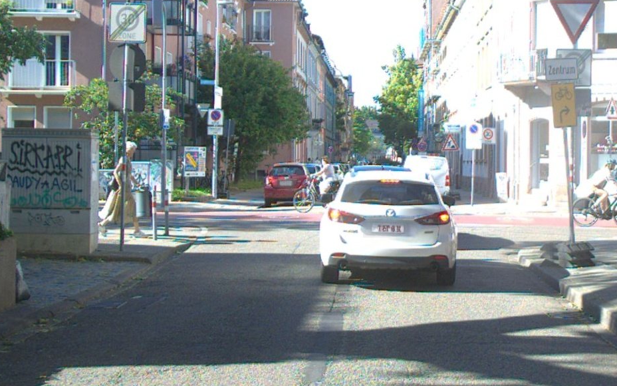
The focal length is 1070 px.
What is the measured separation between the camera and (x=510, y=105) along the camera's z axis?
1644 inches

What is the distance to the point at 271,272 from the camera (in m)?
16.0

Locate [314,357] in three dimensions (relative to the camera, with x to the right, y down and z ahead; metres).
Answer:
(0.05, 1.28, 8.88)

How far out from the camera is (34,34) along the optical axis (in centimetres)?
3433

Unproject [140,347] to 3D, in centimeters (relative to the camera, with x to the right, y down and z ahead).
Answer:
(-145, 127, 950)

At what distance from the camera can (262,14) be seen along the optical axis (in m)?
77.8

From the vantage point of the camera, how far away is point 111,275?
1536 centimetres

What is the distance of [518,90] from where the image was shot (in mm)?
38344

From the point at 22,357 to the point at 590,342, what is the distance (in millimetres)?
5034

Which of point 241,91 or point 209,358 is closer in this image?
point 209,358

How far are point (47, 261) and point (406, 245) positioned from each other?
6117 millimetres

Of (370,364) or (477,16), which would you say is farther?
(477,16)

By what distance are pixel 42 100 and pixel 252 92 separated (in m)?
11.4

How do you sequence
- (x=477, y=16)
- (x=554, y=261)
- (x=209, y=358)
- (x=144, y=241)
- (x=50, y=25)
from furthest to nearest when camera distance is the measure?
(x=477, y=16) → (x=50, y=25) → (x=144, y=241) → (x=554, y=261) → (x=209, y=358)

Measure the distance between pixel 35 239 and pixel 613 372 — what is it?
1120 cm

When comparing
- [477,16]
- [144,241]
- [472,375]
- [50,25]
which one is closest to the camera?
[472,375]

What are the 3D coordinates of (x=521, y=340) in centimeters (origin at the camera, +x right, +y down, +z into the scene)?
(198, 131, 986)

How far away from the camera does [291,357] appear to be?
8.85 m

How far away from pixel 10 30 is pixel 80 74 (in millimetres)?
8050

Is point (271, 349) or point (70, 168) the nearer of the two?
point (271, 349)

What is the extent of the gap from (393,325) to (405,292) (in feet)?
9.10

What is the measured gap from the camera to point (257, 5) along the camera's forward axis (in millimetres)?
77508

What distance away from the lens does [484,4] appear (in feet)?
172
